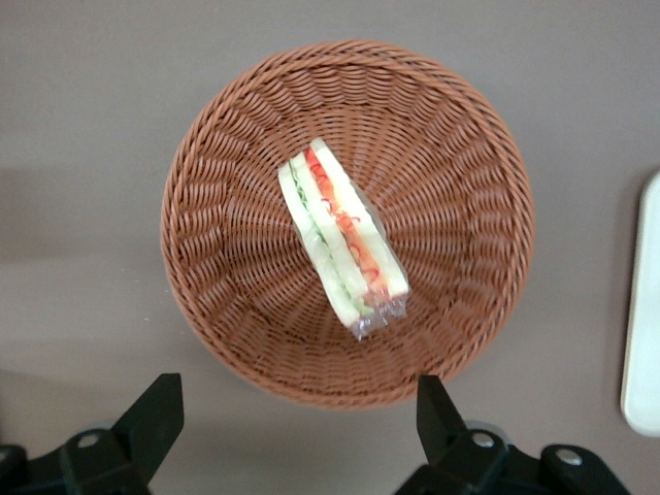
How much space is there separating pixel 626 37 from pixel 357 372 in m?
0.364

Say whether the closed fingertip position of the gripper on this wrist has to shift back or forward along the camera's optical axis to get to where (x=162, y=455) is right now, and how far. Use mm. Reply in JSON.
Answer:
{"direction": "back", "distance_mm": 32}

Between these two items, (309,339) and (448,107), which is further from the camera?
(309,339)

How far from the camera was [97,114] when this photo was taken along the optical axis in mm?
349

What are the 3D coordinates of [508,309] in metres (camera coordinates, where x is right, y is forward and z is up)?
(0.142, 0.322, -0.046)

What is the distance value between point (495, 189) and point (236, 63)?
0.240 m

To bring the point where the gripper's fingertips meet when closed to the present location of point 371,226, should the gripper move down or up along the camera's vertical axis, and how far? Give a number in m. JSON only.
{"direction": "up", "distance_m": 0.070}

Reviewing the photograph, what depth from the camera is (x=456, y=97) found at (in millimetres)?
287

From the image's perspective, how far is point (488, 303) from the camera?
331 millimetres

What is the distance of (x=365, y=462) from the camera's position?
1.378ft

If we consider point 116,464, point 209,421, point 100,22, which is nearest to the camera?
point 116,464

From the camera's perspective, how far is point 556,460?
94mm

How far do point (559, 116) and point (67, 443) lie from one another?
1.304 feet

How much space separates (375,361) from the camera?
36.5cm

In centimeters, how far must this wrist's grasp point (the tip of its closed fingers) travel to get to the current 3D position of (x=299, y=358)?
20.7

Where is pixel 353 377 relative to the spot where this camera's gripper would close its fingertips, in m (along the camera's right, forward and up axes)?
(0.030, 0.193, -0.059)

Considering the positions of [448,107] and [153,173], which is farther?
[153,173]

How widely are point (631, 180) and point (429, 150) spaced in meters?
0.188

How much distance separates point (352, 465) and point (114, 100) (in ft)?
1.384

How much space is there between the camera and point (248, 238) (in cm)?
35.9

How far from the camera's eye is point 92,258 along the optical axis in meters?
0.376

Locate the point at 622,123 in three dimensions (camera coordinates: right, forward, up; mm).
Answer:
(252, 347, 113)

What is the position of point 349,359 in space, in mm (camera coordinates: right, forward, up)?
(15, 370, -98)

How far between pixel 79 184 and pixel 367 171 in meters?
0.261

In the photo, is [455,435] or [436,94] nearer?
[455,435]

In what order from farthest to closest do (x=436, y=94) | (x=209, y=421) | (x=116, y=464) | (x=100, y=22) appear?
(x=209, y=421) > (x=100, y=22) > (x=436, y=94) > (x=116, y=464)

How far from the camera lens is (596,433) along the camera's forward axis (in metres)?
0.410
